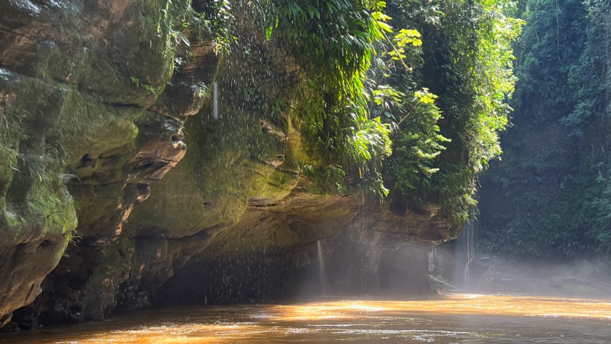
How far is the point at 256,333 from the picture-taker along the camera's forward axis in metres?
7.06

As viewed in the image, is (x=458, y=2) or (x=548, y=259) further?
(x=548, y=259)

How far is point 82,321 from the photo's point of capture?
355 inches

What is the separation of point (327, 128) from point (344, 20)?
7.79 ft

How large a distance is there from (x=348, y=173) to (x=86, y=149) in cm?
885

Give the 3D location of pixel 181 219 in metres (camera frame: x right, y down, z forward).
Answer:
(-2.16, 0.84, 10.41)

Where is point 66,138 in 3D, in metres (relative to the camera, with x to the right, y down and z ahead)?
(-2.33, -0.32, 5.93)

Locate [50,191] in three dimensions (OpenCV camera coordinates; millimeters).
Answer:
(-2384, 189, 5653)

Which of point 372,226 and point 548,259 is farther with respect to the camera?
point 548,259

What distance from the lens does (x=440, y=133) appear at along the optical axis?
61.5 ft

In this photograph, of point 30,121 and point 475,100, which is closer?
point 30,121

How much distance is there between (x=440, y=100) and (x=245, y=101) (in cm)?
1011

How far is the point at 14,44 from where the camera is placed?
15.8 feet

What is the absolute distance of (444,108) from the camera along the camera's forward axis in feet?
61.6

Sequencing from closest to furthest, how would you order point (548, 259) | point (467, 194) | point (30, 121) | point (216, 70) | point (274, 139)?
point (30, 121) → point (216, 70) → point (274, 139) → point (467, 194) → point (548, 259)

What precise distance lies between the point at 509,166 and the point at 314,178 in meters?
26.3

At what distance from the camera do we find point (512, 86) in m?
21.8

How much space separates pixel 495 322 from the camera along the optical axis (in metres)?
8.53

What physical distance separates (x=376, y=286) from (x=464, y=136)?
19.9 ft

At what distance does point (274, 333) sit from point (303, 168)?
222 inches

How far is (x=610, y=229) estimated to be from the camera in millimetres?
30554

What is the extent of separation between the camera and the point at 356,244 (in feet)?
63.1

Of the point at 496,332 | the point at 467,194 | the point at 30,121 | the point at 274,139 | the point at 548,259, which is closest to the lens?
the point at 30,121
